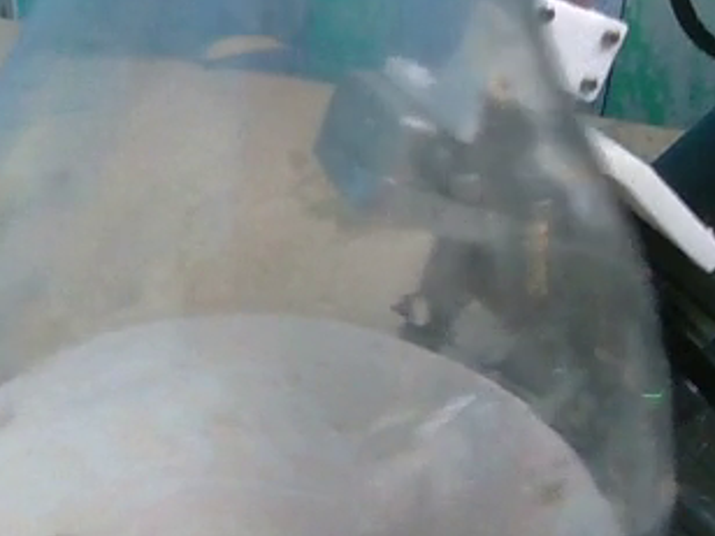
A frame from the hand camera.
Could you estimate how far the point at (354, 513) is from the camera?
7.5 centimetres
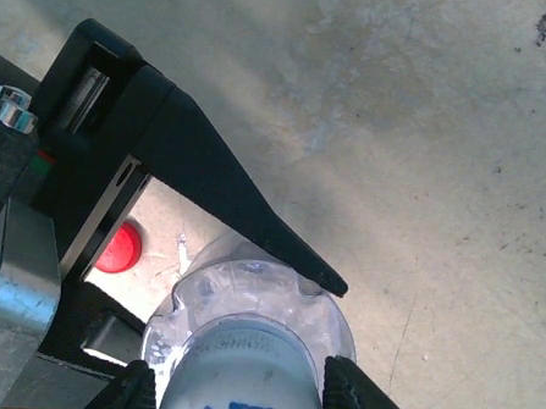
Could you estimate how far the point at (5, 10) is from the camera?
26.5 centimetres
